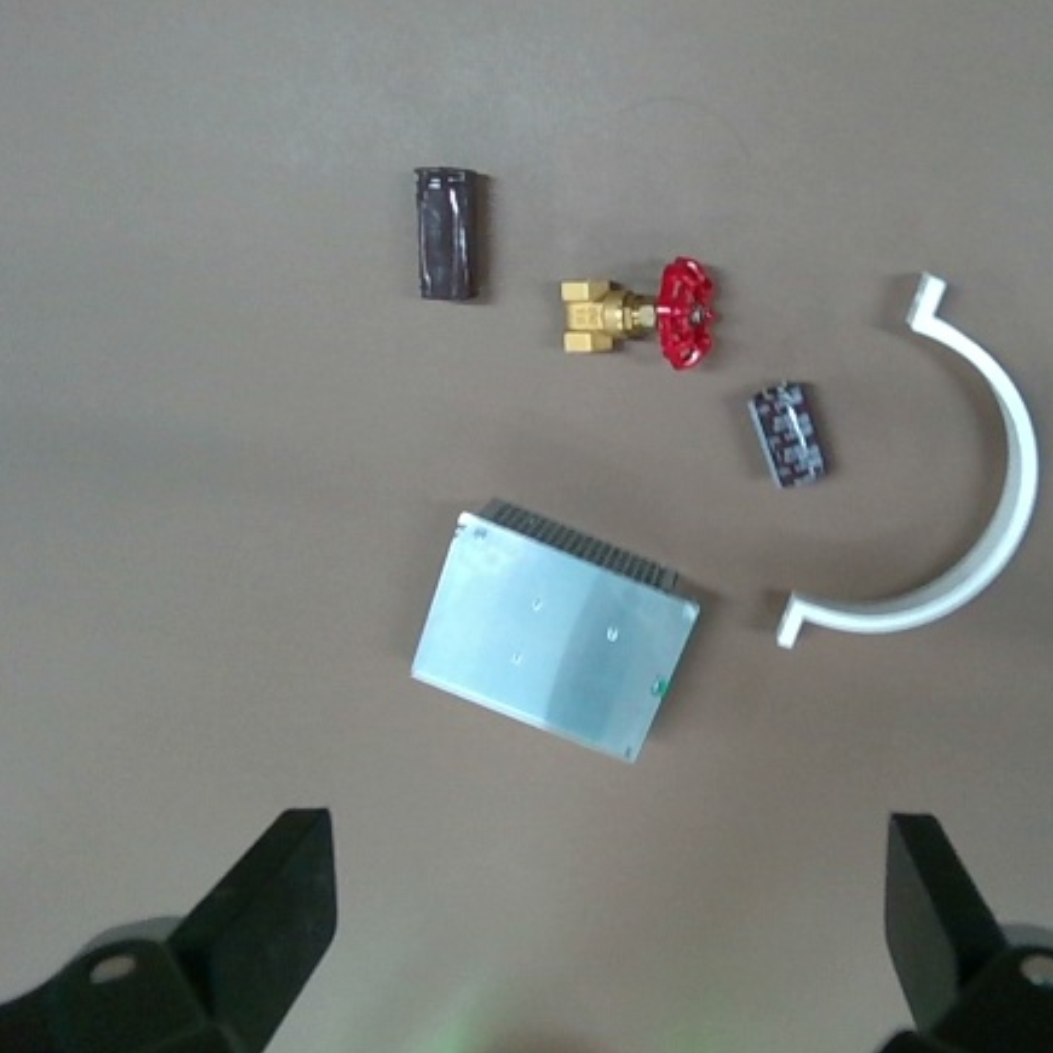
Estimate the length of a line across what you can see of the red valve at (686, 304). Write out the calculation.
True size ≈ 5.1 cm
Edges: (686, 257), (686, 369)
Size in pixels = 369 - 257 = 112 px
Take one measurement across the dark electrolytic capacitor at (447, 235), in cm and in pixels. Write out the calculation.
True size ≈ 6.1 cm
Edges: (447, 168), (447, 298)
Size in pixels = 298 - 168 = 130 px
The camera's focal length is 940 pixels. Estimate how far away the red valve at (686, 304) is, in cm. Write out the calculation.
Distance = focal length * true size / size in pixels = 940 * 5.1 / 112 = 42.8 cm
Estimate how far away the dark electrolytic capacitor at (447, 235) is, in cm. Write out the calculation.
Distance = focal length * true size / size in pixels = 940 * 6.1 / 130 = 44.1 cm
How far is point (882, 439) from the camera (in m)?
0.480
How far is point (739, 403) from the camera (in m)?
0.482
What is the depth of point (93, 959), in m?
0.105
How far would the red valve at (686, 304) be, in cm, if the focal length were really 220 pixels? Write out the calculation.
Distance = focal length * true size / size in pixels = 220 * 5.1 / 112 = 10.0 cm
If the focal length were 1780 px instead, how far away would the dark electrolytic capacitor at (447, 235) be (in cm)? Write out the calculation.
Distance = focal length * true size / size in pixels = 1780 * 6.1 / 130 = 83.5 cm
